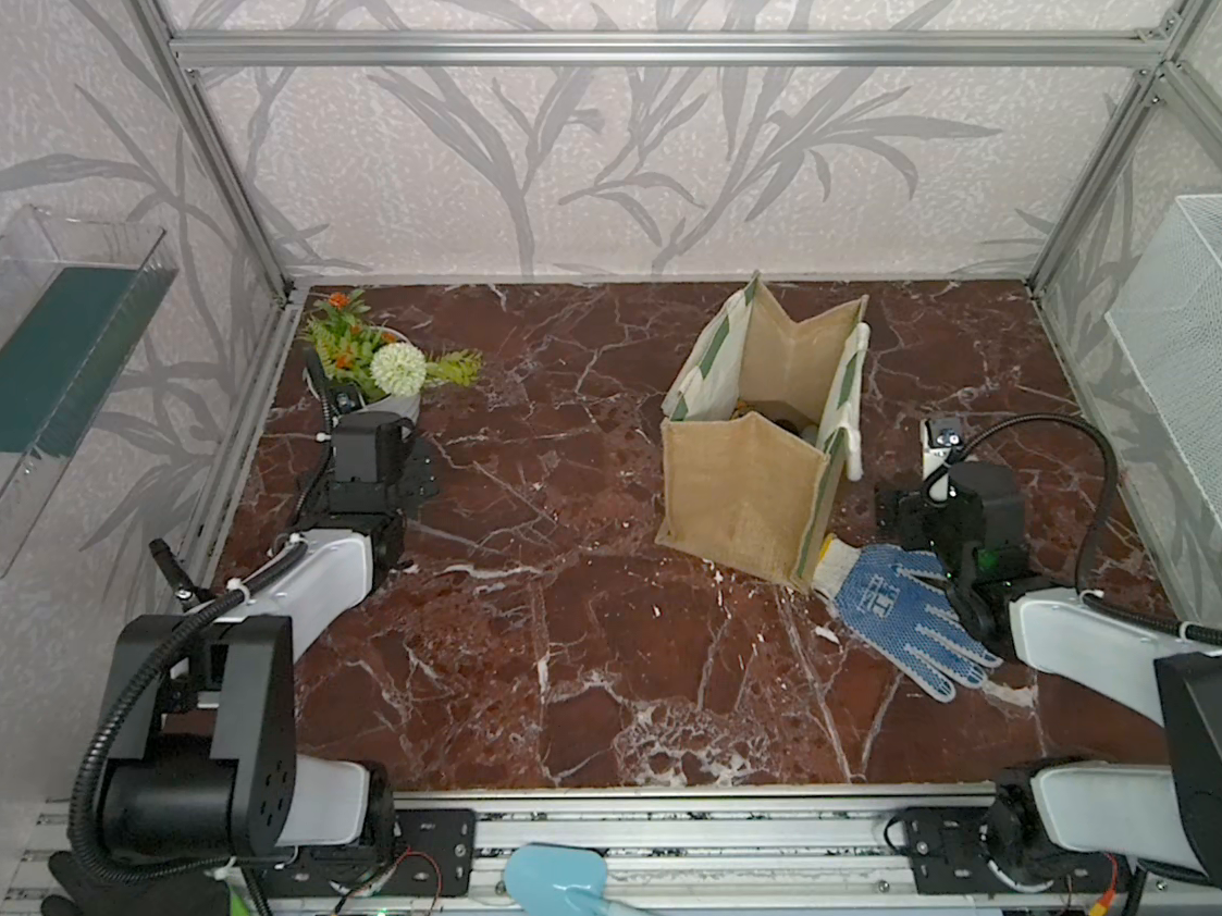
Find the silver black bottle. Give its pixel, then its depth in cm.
(186, 592), 74.5 cm
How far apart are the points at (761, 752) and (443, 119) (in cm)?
84.3
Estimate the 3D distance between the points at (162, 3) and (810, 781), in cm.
109.9
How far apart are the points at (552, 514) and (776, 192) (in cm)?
56.1
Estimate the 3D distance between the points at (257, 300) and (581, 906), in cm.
93.5
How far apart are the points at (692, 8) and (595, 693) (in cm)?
78.3
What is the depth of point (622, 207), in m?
1.171
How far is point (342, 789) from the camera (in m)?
0.622
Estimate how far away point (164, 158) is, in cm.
99.2
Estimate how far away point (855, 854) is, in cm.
76.4
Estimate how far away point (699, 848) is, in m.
0.765
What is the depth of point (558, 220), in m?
1.192
